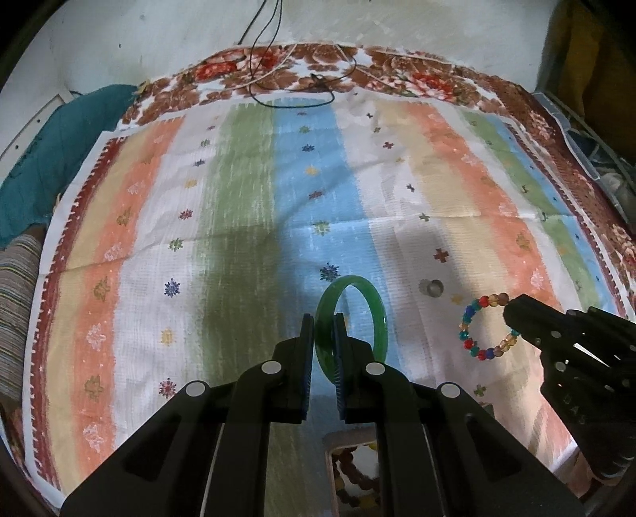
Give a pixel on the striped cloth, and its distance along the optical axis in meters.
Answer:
(238, 198), 0.319 meters

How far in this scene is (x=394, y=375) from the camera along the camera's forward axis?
0.071m

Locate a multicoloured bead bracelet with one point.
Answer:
(482,325)

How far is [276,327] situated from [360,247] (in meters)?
0.132

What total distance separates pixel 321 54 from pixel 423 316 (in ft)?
2.584

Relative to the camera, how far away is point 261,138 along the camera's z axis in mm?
389

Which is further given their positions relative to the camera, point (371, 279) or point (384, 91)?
point (384, 91)

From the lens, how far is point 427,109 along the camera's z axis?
0.495 meters

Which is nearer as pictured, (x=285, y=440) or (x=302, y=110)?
(x=285, y=440)

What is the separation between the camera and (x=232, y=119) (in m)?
0.427

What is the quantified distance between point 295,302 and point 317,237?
8.4cm

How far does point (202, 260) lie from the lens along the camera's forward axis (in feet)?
0.880

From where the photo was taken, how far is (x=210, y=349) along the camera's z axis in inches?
8.59

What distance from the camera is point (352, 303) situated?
0.253m

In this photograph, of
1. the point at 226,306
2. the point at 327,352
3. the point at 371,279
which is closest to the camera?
the point at 327,352

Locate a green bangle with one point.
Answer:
(352, 324)

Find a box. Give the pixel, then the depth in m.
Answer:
(329, 457), 0.127 m

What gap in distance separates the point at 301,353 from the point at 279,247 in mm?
210

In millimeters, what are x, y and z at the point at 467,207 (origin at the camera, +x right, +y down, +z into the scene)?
(226, -85, 327)

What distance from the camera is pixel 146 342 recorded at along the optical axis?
0.695ft

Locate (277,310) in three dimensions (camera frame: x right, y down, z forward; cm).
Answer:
(-4.6, 5.0, 24.6)
